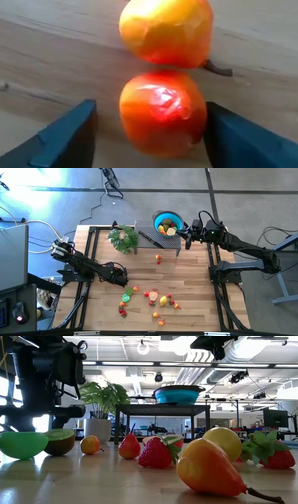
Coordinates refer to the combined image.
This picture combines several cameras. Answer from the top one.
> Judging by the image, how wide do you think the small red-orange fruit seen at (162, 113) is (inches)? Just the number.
1.1
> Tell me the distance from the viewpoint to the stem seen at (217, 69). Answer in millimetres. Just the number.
107
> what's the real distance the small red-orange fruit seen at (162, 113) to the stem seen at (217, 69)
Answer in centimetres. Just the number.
4.0
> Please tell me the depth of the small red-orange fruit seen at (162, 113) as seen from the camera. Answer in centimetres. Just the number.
7.9
